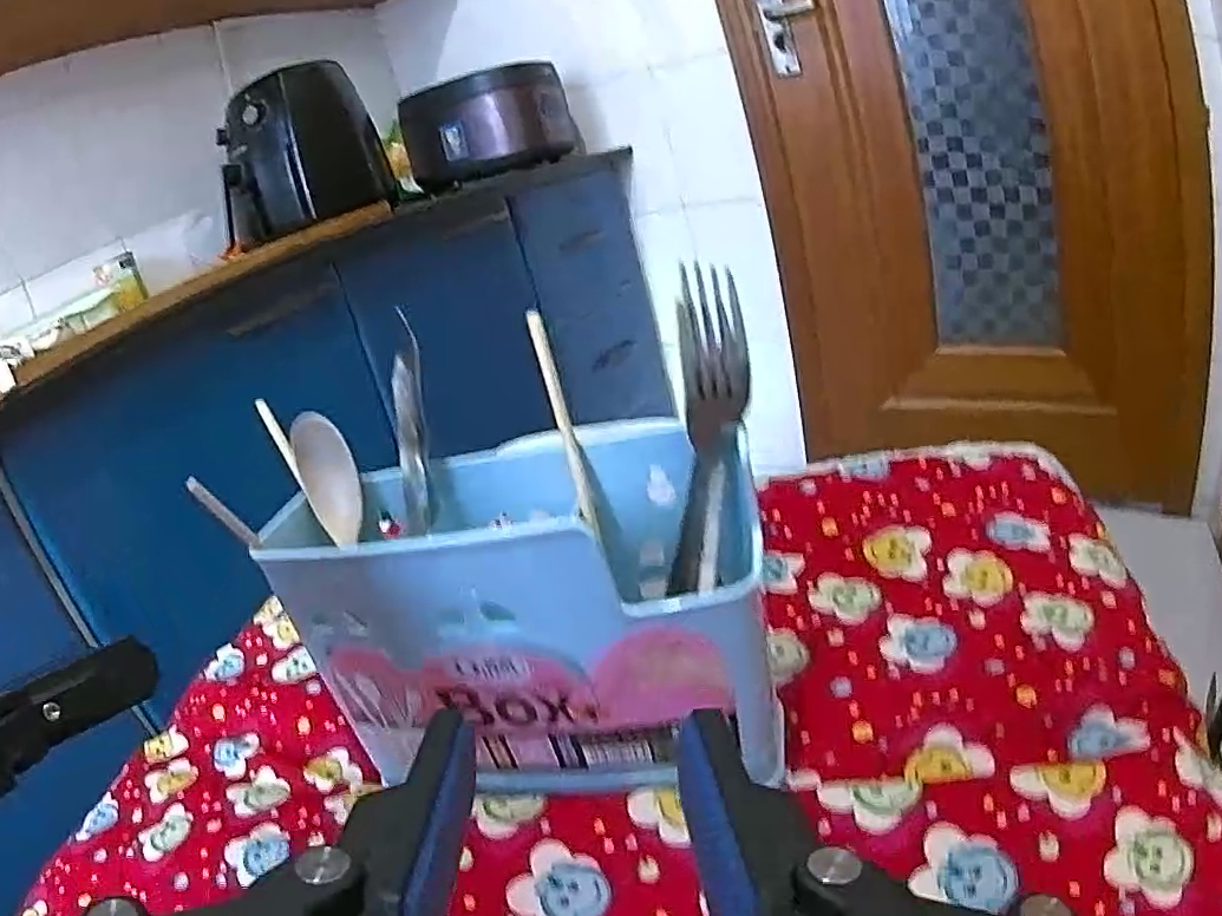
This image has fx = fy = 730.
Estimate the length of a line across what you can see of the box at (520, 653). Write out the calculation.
Actual size ~ 14.0 cm
Edges: (499, 449), (535, 791)
Size in pixels = sqrt((535 - 499)**2 + (791 - 449)**2) = 344 px
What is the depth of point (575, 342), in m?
1.24
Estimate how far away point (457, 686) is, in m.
0.26
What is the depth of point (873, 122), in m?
1.02
